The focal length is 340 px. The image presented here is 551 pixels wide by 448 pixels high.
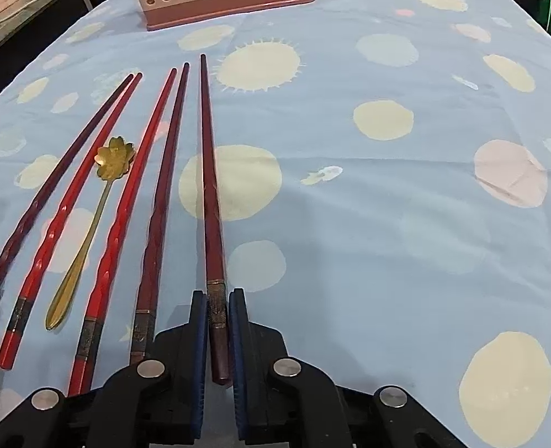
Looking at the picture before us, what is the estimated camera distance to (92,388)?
115 mm

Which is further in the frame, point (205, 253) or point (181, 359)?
point (205, 253)

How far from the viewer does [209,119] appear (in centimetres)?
19.9

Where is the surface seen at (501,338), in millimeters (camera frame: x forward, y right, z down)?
(109, 92, 45)

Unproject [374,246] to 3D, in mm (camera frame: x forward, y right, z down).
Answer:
(140, 42, 9)

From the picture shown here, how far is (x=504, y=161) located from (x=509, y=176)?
0.43 inches

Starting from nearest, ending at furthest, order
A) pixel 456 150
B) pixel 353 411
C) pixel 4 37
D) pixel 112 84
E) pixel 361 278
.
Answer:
pixel 353 411, pixel 361 278, pixel 456 150, pixel 112 84, pixel 4 37

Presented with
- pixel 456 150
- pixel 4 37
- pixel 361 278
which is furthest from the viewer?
pixel 4 37

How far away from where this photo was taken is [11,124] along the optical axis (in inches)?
9.96

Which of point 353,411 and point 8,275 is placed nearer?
point 353,411

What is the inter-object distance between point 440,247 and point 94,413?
137mm

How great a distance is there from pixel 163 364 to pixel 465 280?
118mm

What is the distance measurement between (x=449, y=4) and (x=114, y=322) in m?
0.409

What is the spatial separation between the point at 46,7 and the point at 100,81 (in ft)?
1.364

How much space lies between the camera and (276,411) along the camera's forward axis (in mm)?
69

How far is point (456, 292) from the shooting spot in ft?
0.405

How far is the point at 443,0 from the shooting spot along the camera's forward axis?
283mm

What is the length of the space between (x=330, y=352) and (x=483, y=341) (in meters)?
0.063

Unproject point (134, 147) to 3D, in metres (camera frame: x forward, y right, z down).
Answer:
(0.197, -0.087, -0.048)

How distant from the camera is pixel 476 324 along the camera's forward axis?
0.115 metres

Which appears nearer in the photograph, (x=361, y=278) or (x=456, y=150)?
(x=361, y=278)

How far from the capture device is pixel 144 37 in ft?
0.990

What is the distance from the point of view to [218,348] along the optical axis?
11.8cm
